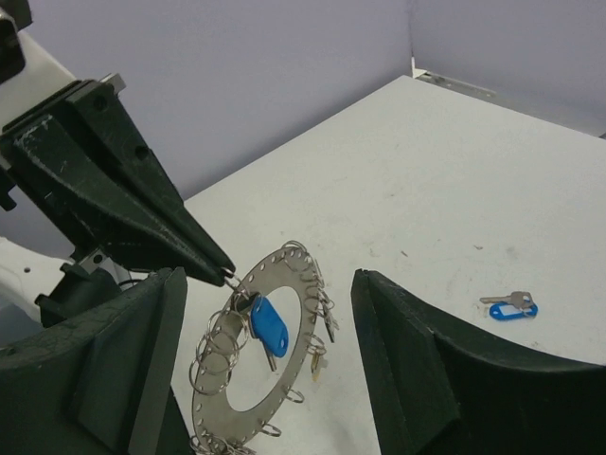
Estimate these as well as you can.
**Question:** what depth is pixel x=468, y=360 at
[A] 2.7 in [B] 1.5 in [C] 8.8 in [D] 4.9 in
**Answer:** [A]

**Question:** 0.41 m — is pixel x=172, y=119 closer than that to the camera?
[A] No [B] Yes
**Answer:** [A]

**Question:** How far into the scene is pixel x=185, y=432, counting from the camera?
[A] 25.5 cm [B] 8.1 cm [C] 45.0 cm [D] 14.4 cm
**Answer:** [C]

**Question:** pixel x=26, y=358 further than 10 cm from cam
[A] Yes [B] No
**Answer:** [B]

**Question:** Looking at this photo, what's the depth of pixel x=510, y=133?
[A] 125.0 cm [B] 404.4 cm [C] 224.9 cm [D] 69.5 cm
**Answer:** [D]

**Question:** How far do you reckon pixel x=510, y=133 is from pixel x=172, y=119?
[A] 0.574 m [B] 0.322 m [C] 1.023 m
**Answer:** [A]

